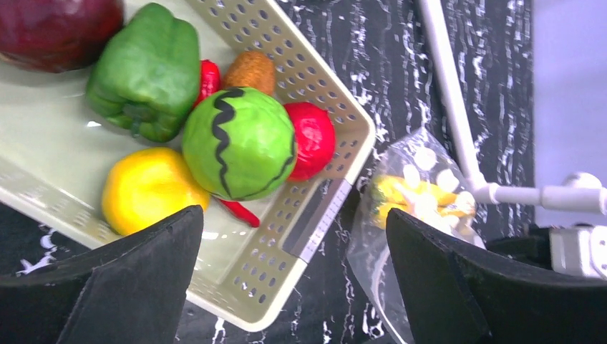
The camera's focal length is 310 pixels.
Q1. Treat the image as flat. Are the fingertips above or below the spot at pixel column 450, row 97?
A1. In the image, the fingertips are below the spot at pixel column 450, row 97.

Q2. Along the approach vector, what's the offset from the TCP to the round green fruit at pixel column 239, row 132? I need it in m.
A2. 0.062 m or so.

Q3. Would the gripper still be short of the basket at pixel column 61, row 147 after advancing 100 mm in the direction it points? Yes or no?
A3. no

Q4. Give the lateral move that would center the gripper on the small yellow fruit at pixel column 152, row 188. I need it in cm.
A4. Approximately 9.8 cm left.

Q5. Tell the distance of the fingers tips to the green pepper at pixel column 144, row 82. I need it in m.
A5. I estimate 0.133 m.

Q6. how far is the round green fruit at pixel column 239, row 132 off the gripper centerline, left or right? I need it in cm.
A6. Around 3.4 cm left.

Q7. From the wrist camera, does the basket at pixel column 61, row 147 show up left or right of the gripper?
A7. Left!

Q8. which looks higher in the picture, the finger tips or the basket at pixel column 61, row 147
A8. In the picture, the basket at pixel column 61, row 147 appears higher than the finger tips.

